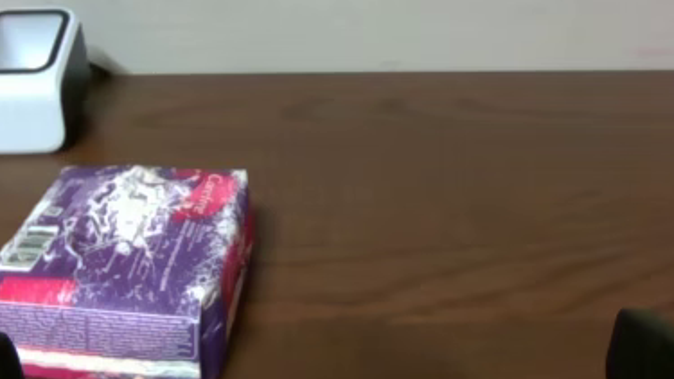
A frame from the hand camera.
Compare the depth of the point at column 146, row 149 and the point at column 547, row 229. Which is farther? Return JSON.
Answer: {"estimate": "point at column 146, row 149"}
The point at column 99, row 374 vs the point at column 570, row 99: is the first one farther from the camera? Return JSON.
Answer: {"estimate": false}
So how far is the point at column 257, row 126 from the point at column 99, row 374 in cm? Return JSON.
Answer: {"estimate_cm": 28.1}
What distance is the point at column 252, row 60 from the camera at in cm? Return JSON.
Answer: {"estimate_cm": 58.7}
